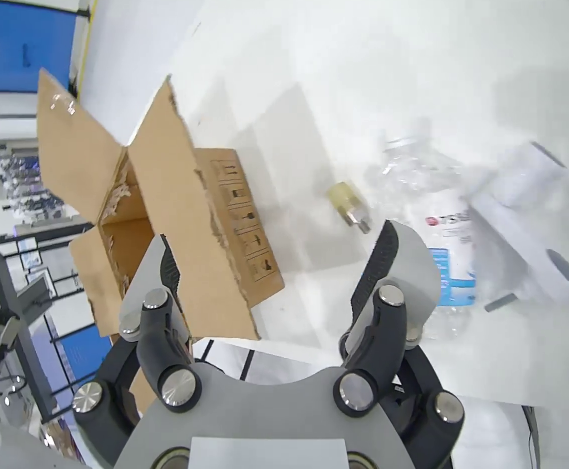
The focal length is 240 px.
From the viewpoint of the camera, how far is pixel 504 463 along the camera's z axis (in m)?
0.495

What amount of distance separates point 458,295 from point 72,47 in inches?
167.00

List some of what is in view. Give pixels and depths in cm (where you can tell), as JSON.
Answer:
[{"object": "clear plastic bottle", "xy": [438, 229]}, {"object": "box", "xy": [170, 193]}, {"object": "white tube", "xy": [512, 231], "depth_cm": 17.8}]

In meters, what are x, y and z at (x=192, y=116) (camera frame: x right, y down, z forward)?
(-0.182, -0.222, 0.439)

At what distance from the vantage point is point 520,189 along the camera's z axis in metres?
0.174

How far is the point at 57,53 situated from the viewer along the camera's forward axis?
8.133ft

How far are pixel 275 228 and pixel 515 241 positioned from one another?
0.270m

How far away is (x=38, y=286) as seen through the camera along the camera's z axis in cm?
167.9

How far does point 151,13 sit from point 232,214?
214.3 centimetres

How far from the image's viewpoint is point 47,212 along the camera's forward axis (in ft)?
11.832

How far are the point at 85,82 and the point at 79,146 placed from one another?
4.135 metres

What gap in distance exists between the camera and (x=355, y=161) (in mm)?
258

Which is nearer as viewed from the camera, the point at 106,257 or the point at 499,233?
the point at 499,233

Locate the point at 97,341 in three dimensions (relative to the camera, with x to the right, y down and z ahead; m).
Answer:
(-2.367, 1.361, 2.857)

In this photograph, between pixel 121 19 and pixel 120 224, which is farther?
pixel 121 19

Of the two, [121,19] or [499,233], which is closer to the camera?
[499,233]

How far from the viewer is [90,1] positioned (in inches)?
83.99

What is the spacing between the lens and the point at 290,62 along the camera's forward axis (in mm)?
278
